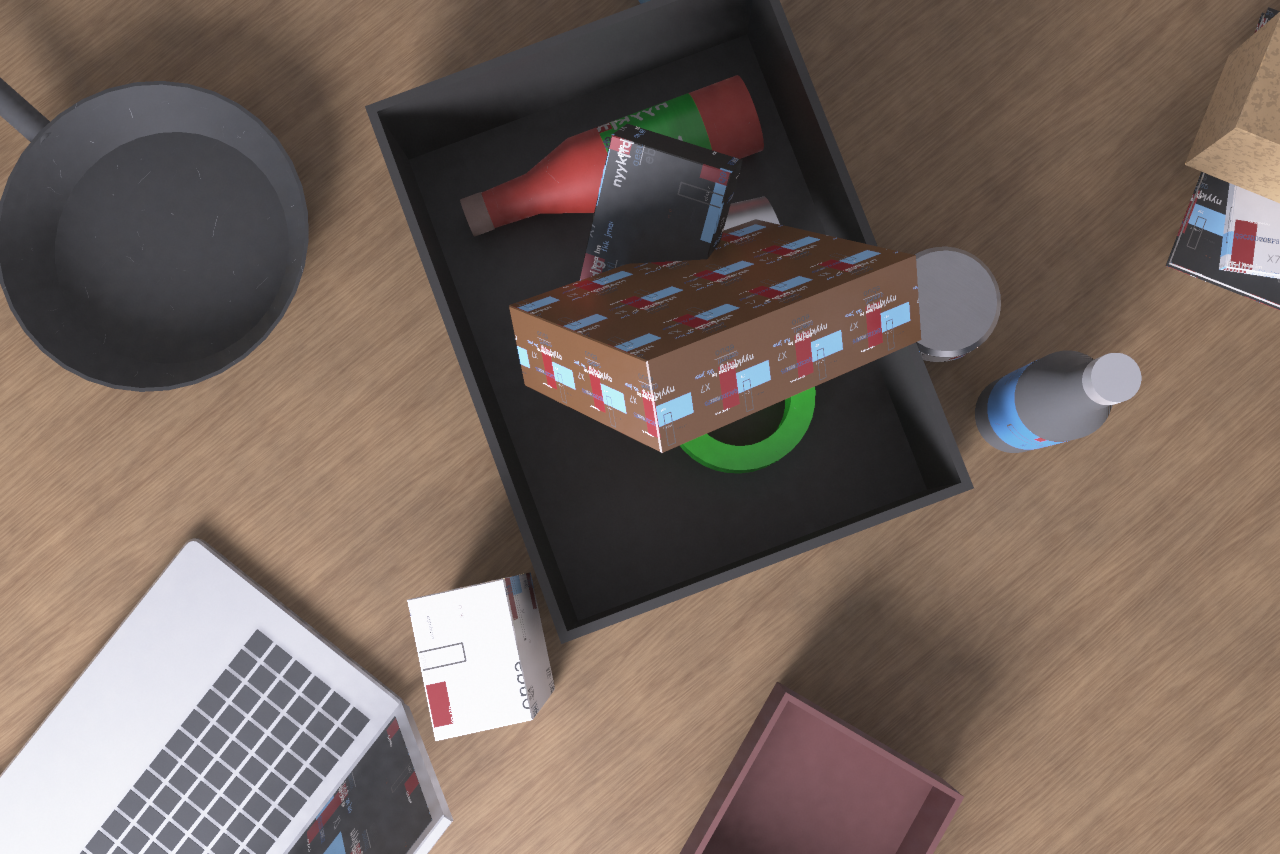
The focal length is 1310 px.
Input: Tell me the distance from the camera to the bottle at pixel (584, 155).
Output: 976mm
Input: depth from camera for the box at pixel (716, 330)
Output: 763mm
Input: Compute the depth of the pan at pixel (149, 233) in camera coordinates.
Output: 1037mm
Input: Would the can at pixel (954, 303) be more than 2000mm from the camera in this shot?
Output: no
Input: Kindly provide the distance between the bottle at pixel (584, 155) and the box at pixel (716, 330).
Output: 272mm
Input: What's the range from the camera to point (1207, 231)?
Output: 1015mm
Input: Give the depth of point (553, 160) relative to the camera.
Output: 985mm
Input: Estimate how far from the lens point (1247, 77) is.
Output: 940mm
